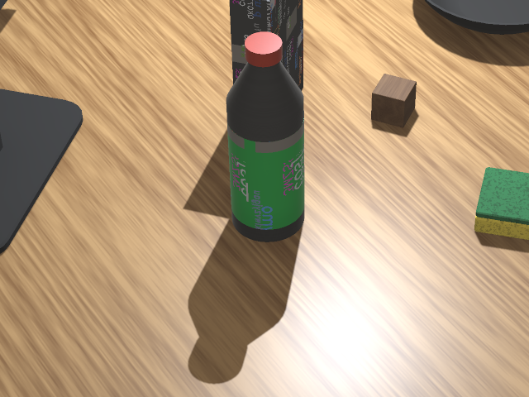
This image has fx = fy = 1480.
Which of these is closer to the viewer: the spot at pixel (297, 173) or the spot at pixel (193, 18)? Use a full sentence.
Comparing the spot at pixel (297, 173) and the spot at pixel (193, 18), the smaller distance from the camera belongs to the spot at pixel (297, 173).
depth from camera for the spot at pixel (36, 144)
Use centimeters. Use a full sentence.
Relative to the camera, the spot at pixel (36, 144) sits at a depth of 137 cm.
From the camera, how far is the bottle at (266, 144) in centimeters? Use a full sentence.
The estimated depth of the bottle at (266, 144) from the camera is 121 cm.
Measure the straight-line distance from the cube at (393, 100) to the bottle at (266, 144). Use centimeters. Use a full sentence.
Measured in 3D, the distance from the cube at (393, 100) to the bottle at (266, 144) is 21 cm.
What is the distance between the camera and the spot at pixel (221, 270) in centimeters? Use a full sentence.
From the viewpoint of this photo, the spot at pixel (221, 270) is 126 cm away.
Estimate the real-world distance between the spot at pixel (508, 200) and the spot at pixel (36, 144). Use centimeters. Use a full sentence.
The real-world distance between the spot at pixel (508, 200) and the spot at pixel (36, 144) is approximately 44 cm.
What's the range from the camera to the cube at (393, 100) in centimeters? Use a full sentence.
The distance from the camera to the cube at (393, 100) is 138 cm.
